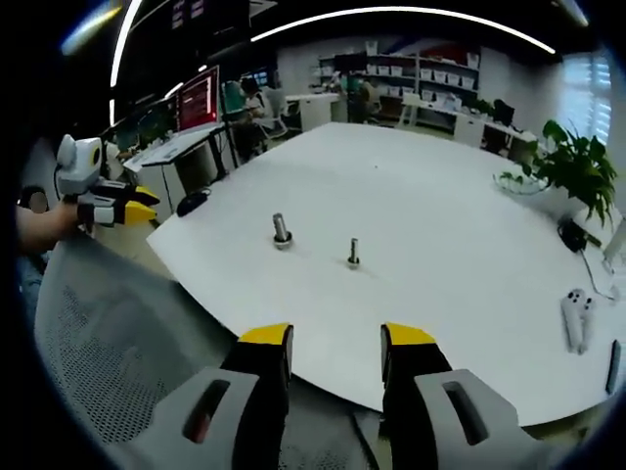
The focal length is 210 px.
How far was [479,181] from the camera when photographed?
54.6cm

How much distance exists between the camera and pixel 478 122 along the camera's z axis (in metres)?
1.814

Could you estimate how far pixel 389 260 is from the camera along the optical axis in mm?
338

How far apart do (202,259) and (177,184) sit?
1967 millimetres

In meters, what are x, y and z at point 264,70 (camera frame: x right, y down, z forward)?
(-1.739, -4.455, 4.124)

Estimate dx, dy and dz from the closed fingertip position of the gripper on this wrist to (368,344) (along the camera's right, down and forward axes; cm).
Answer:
(4.0, 8.5, 11.0)

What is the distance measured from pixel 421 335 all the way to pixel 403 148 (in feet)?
2.695

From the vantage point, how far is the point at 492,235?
0.361m

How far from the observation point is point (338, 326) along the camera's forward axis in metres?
0.261

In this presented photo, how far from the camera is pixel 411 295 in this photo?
0.936 ft

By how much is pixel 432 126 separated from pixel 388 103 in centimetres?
111.9

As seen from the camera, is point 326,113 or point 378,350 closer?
point 378,350

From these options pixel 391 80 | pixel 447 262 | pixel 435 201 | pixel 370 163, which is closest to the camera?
pixel 447 262

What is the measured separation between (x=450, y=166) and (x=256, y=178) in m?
0.668

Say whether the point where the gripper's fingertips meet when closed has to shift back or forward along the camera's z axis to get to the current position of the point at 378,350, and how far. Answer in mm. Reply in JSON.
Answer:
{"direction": "forward", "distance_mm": 102}

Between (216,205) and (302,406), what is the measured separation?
530 mm

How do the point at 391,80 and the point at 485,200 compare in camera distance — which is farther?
the point at 391,80

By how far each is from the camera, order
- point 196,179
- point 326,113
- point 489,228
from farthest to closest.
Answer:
point 326,113, point 196,179, point 489,228

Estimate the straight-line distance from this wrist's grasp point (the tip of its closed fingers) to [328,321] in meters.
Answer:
0.154

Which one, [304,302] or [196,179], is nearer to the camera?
[304,302]

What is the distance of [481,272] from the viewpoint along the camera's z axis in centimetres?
29.6

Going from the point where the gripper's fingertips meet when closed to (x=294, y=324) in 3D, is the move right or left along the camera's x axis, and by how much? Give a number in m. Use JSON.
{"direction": "left", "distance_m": 0.058}

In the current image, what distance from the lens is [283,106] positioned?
7.155 ft

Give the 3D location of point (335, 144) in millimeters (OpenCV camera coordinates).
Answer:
(26, -377, 806)

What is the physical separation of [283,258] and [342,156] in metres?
0.486

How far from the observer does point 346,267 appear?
13.19 inches

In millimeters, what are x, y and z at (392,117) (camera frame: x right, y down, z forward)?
(1435, -2626, 3968)
